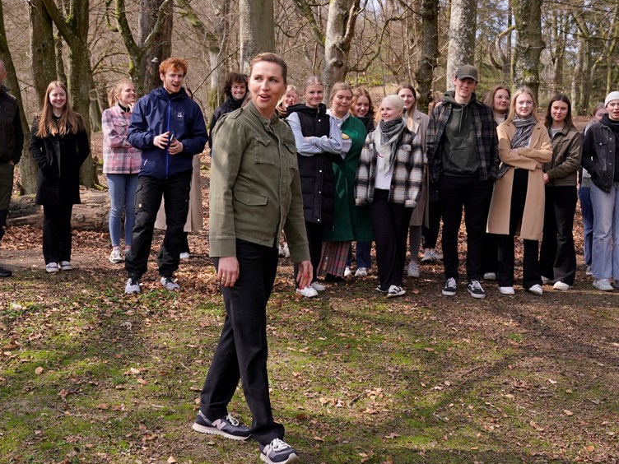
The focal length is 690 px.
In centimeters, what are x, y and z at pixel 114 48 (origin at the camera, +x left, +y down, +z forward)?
(683, -640, 2409)

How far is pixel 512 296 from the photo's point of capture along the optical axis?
7545 mm

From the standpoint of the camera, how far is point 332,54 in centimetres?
1081

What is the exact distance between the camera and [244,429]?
4.07 metres

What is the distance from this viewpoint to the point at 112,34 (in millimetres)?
27687

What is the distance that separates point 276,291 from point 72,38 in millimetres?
7218

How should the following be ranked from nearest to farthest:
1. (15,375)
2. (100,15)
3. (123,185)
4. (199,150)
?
(15,375), (199,150), (123,185), (100,15)

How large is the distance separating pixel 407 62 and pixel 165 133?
1192 centimetres

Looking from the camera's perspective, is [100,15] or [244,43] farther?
[100,15]

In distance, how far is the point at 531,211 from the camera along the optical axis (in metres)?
7.63

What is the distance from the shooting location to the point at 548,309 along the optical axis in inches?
282

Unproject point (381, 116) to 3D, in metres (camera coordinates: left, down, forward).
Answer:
(-0.77, -1.23, 7.30)

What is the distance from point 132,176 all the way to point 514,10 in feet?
20.1

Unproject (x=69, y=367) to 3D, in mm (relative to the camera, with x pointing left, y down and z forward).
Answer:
(1779, 1004, 5131)

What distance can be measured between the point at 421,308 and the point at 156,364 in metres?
2.89

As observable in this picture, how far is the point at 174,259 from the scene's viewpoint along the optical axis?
7119 millimetres

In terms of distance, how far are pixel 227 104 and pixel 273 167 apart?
419 cm

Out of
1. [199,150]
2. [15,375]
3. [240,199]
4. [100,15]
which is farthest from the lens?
[100,15]

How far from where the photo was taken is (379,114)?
7.38 meters

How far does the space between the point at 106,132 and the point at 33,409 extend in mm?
4435

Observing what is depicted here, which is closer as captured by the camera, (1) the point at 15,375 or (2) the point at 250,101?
(2) the point at 250,101

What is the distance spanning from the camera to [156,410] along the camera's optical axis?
448 centimetres

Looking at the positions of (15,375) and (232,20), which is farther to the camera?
(232,20)
